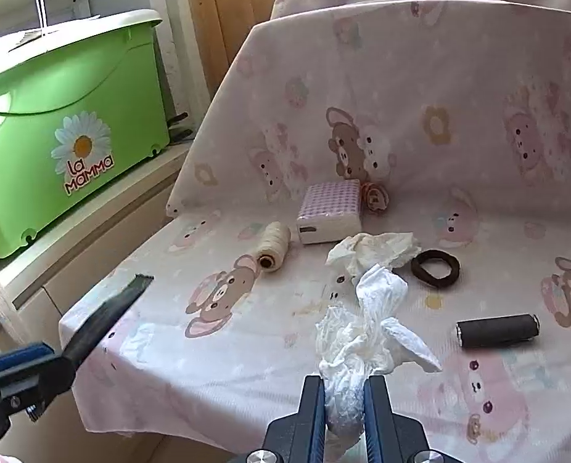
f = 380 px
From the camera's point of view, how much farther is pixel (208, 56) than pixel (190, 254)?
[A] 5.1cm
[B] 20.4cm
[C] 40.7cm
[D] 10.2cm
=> [C] 40.7cm
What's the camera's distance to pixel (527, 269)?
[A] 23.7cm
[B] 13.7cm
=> [A] 23.7cm
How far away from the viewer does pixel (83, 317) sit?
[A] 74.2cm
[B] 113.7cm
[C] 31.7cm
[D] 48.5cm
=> [C] 31.7cm
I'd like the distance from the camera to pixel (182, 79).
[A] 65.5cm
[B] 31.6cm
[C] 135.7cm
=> [A] 65.5cm
